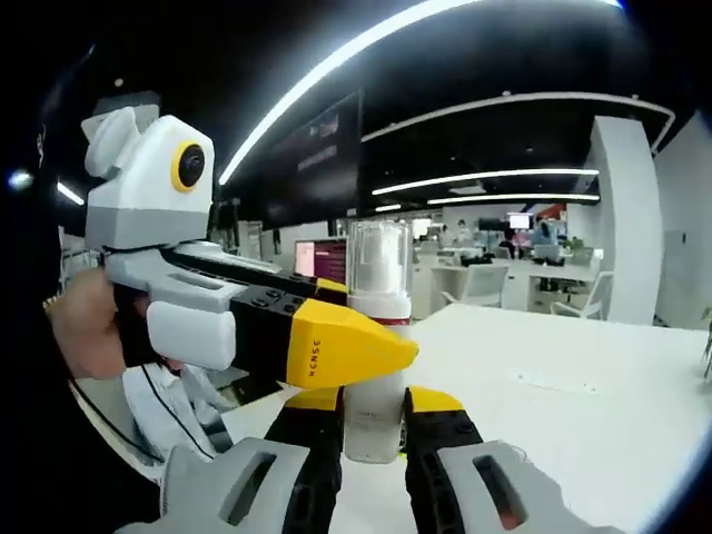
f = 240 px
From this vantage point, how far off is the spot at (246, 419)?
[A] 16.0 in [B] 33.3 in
[A] 16.0 in
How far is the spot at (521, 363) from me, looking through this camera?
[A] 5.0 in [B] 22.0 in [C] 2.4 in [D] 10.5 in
[B] 22.0 in
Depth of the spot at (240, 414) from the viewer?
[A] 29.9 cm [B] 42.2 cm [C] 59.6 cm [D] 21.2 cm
[B] 42.2 cm
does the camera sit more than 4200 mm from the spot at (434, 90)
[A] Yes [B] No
[B] No
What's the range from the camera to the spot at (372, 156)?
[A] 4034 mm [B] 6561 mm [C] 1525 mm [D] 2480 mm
[A] 4034 mm
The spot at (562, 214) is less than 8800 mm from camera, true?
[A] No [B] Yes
[B] Yes
